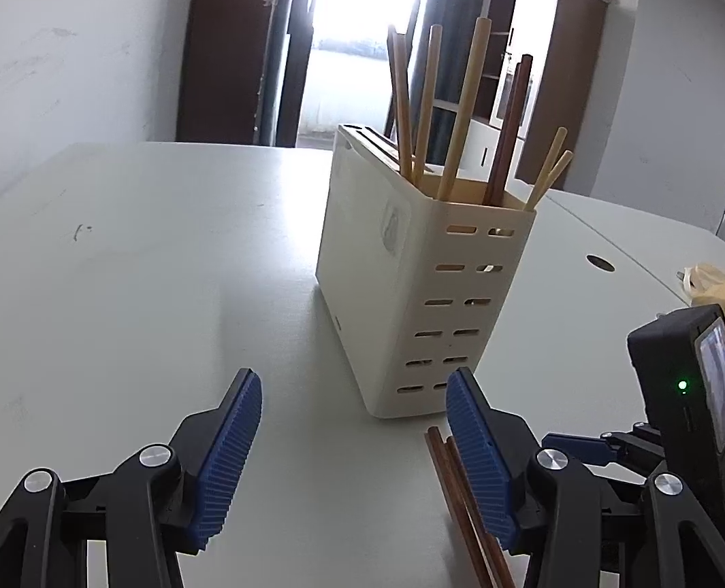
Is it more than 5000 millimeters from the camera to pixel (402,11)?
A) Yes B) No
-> B
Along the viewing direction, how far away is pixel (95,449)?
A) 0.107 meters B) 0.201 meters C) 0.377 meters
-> B
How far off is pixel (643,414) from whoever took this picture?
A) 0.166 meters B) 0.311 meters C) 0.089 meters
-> B
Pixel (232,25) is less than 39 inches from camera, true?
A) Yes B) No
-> B
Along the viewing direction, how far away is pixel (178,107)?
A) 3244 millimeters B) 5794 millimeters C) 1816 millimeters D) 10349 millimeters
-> C
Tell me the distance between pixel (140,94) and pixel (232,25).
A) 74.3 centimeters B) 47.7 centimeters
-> A
